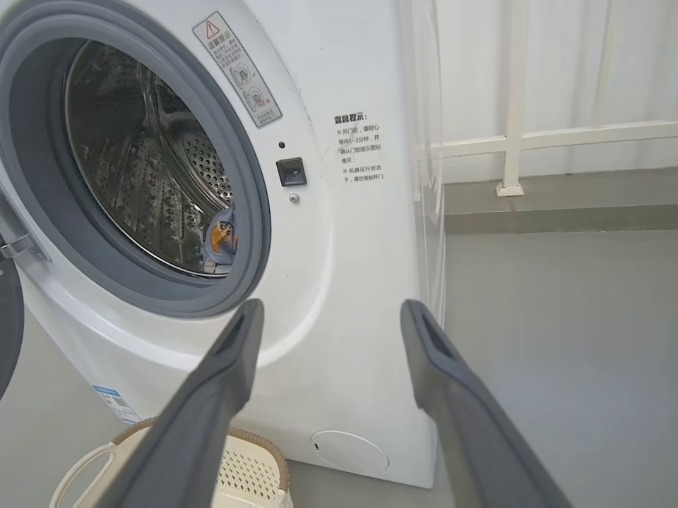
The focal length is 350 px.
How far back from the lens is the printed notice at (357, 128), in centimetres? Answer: 22.2 centimetres
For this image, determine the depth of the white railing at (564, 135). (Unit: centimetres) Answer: 85.2 centimetres
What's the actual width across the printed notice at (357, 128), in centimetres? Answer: 2.8 centimetres
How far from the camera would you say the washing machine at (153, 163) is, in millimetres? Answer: 633 millimetres
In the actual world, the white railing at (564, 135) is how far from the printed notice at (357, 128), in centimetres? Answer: 88.9 centimetres
